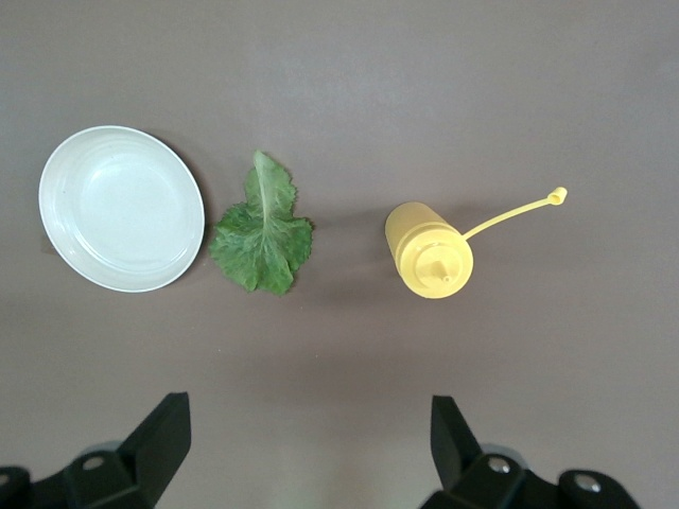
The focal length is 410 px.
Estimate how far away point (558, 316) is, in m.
0.524
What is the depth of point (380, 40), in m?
0.448
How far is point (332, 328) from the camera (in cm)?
53.9
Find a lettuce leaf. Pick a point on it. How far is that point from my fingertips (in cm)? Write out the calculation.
Where the fingertips would meet: at (315, 405), depth ~ 16.4 cm
Lettuce leaf: at (262, 228), depth ~ 49.1 cm
Ahead = object depth - fingertip depth = 49.1 - 16.4 = 32.7 cm
Right of the fingertips ~ -8.4 cm
Down from the fingertips ~ -9.3 cm
Total distance = sqrt(ahead**2 + right**2 + down**2) = sqrt(32.7**2 + (-8.4)**2 + (-9.3)**2) = 35.0 cm
